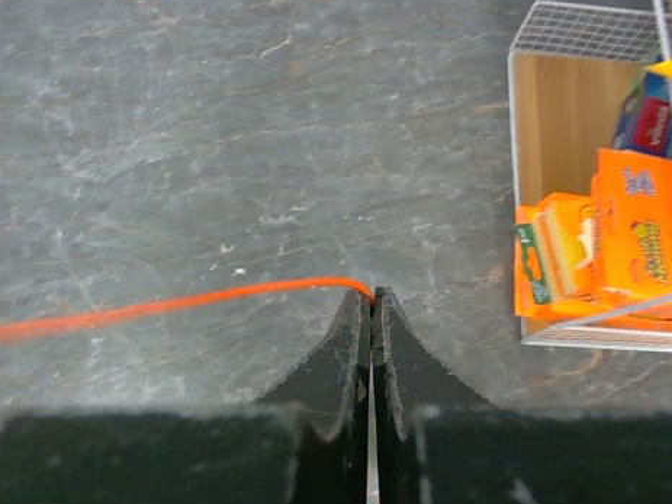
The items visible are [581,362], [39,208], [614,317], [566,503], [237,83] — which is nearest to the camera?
[566,503]

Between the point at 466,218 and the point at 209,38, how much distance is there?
312mm

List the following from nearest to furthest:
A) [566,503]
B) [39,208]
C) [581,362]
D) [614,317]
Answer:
[566,503] → [614,317] → [581,362] → [39,208]

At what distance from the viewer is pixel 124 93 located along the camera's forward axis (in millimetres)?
553

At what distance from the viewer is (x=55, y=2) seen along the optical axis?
581mm

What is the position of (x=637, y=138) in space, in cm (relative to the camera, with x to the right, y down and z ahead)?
(26.1, -9.8, 46.7)

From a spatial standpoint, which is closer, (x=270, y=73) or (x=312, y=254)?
(x=312, y=254)

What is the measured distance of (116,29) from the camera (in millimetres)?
573

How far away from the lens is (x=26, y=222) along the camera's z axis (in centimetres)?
51.6

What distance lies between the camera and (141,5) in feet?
1.909

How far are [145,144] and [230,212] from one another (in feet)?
0.345

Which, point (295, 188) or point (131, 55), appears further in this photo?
point (131, 55)

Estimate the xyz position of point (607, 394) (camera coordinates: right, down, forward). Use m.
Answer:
(0.237, 0.124, 0.481)

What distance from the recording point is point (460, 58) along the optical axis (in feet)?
1.876

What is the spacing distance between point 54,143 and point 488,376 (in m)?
0.446

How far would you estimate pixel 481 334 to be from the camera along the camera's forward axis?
49.4 centimetres

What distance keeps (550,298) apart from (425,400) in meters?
0.396

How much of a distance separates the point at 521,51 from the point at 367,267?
0.277 meters

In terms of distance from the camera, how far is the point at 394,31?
57.9cm

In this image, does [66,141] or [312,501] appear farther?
[66,141]

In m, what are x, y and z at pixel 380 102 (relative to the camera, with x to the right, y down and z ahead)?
(0.045, -0.148, 0.556)

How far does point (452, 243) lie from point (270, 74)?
243mm

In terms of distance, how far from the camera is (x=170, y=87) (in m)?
0.556
